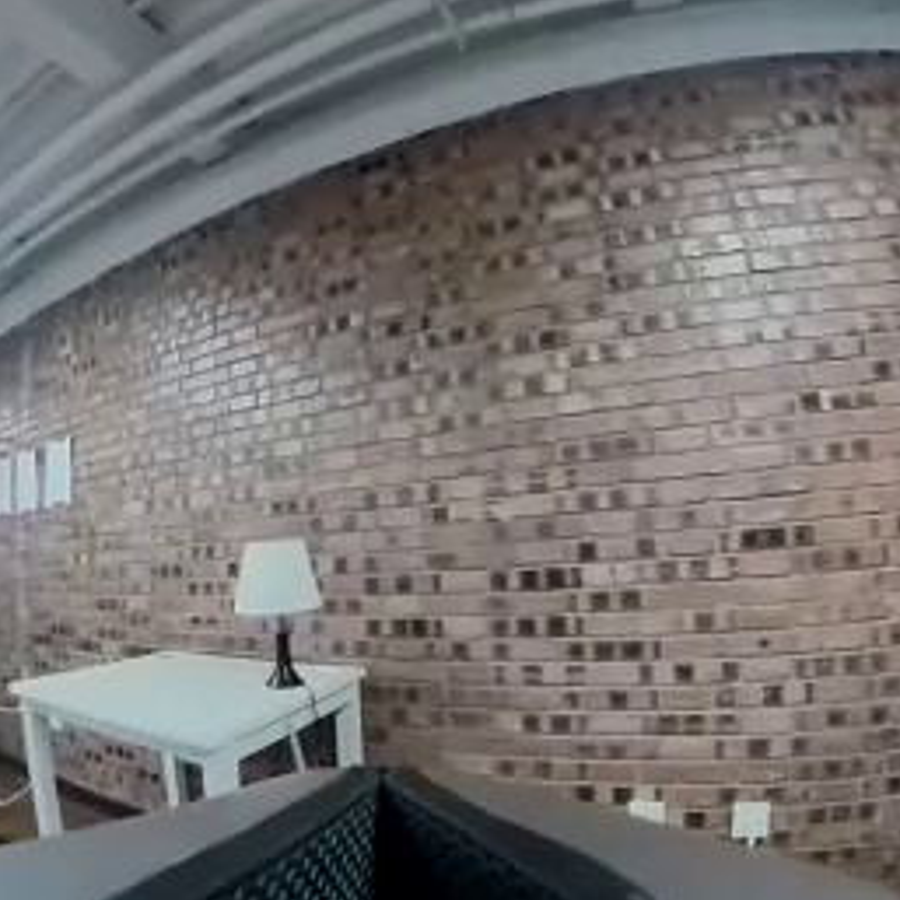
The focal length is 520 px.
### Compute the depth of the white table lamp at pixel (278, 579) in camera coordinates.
That's 1.245m.

